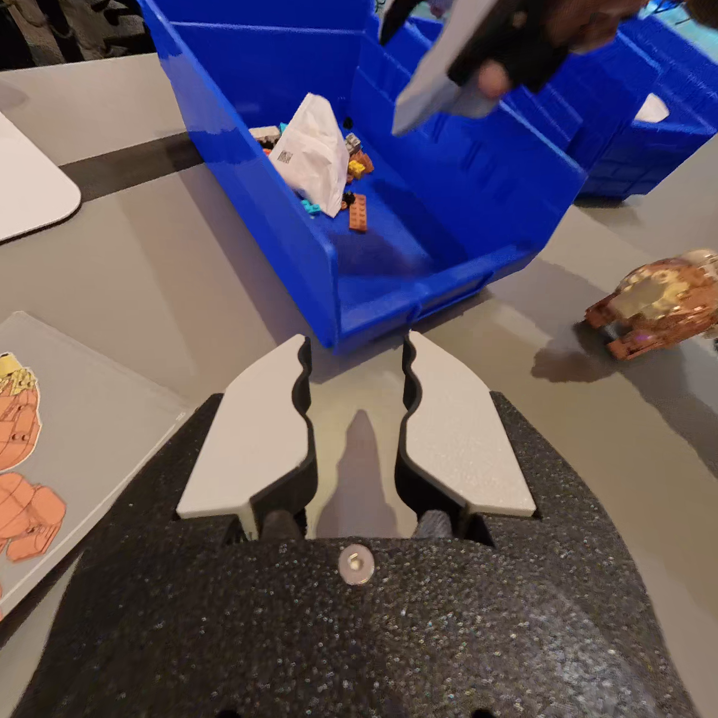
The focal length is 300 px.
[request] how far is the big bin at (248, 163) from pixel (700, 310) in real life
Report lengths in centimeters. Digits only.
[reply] 29.0
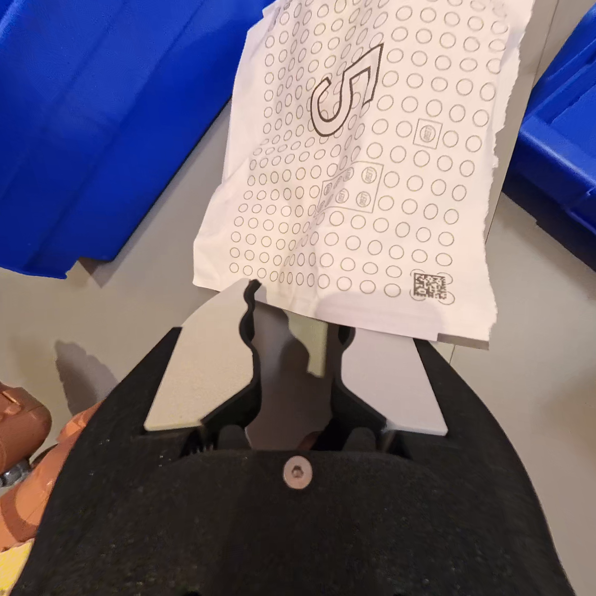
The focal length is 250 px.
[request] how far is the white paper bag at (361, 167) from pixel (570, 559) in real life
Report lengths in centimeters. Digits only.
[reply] 29.3
